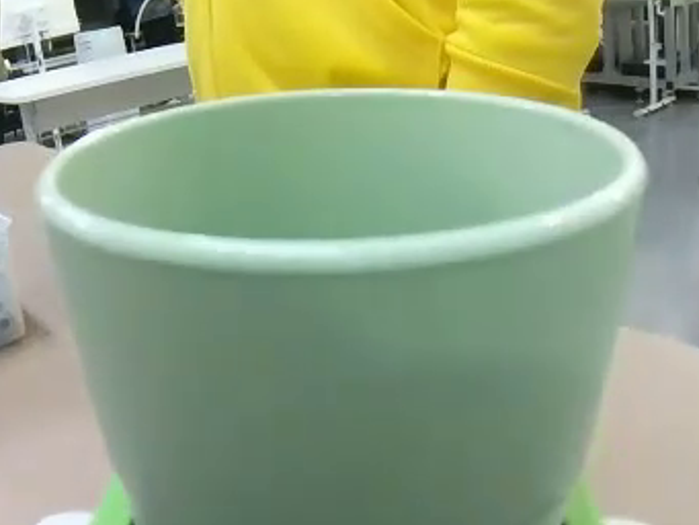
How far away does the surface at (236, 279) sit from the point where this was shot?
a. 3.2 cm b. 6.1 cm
b
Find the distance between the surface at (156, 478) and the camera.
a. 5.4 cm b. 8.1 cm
b
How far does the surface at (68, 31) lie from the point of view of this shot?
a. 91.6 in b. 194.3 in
b
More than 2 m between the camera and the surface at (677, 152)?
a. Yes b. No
a
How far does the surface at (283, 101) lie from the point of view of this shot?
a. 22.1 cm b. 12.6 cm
b
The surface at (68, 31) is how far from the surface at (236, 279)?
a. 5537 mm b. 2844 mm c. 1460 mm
a
